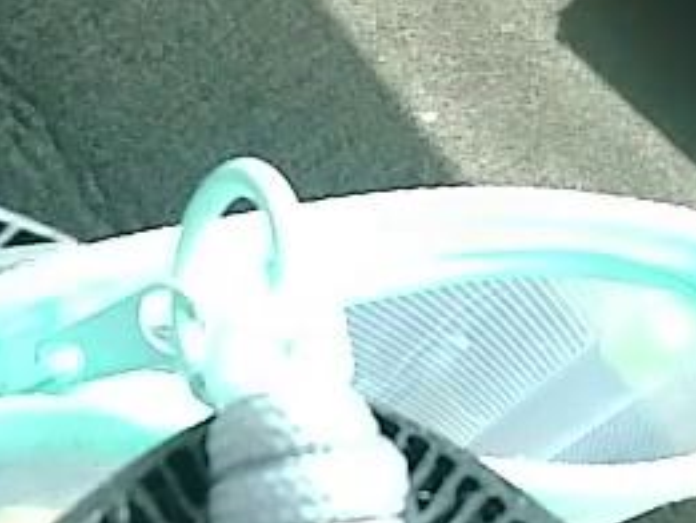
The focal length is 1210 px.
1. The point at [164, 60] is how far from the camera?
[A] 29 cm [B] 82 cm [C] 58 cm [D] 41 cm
[D] 41 cm
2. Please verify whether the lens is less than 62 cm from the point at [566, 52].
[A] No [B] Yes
[B] Yes
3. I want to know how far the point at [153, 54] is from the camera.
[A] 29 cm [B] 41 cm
[B] 41 cm
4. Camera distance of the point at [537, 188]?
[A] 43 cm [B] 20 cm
[A] 43 cm
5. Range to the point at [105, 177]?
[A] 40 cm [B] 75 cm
[A] 40 cm
